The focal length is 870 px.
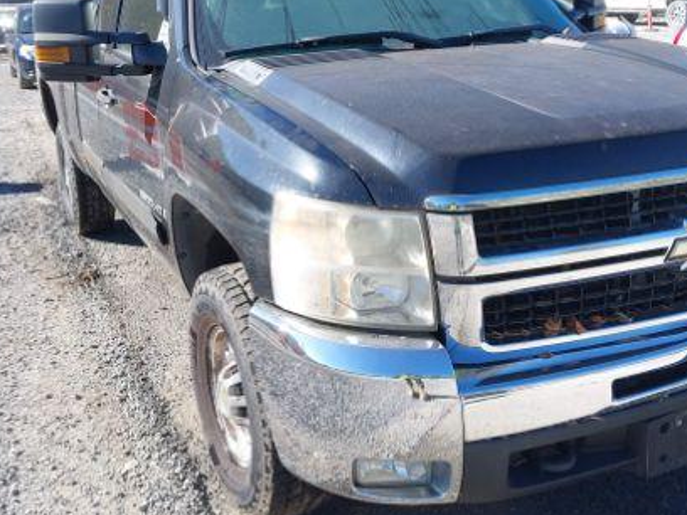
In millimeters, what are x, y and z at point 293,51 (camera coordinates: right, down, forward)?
(-189, -784, 3296)

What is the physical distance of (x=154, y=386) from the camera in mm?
4052

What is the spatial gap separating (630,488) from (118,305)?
118 inches

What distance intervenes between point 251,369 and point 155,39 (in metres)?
1.68

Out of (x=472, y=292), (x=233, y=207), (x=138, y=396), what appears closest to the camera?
(x=472, y=292)

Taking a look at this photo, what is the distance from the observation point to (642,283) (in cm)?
238

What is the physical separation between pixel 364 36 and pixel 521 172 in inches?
56.7

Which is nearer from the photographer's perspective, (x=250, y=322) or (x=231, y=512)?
(x=250, y=322)

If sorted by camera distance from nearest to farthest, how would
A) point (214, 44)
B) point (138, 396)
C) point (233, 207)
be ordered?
point (233, 207), point (214, 44), point (138, 396)

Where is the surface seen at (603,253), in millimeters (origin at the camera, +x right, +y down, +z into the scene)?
(678, -11, 2253)

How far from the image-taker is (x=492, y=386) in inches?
87.1

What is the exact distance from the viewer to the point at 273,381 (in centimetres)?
246

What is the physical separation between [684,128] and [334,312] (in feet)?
3.59

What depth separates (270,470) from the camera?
269 cm

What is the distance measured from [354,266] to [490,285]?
1.15ft

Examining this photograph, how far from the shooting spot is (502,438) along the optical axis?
7.36ft

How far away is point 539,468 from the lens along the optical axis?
2405 mm

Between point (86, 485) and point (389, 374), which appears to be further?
point (86, 485)

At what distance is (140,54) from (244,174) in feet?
3.72

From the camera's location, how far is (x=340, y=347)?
227cm

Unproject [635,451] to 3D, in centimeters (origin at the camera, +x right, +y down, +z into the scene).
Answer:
(82, 54, 245)

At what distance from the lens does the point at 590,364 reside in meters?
2.31

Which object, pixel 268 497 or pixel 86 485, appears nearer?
pixel 268 497
